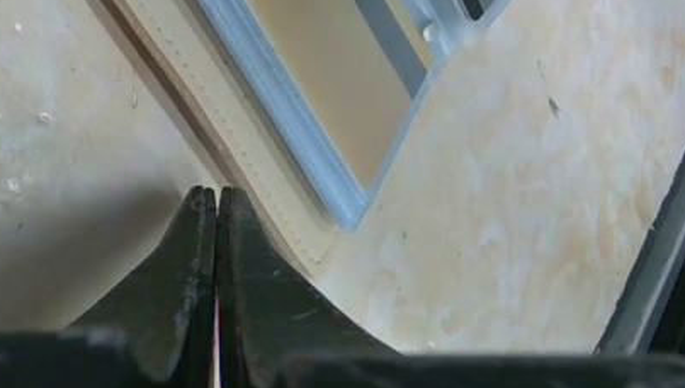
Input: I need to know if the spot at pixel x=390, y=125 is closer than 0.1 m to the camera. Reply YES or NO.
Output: NO
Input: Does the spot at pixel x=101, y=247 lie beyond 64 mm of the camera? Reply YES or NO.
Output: YES
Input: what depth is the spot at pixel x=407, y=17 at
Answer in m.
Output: Looks like 0.196 m.
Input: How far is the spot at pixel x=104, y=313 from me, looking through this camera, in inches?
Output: Looks like 3.3 in.
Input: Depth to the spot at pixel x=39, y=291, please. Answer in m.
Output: Around 0.130 m.
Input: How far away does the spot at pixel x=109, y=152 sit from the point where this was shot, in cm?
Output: Depth: 14.0 cm.
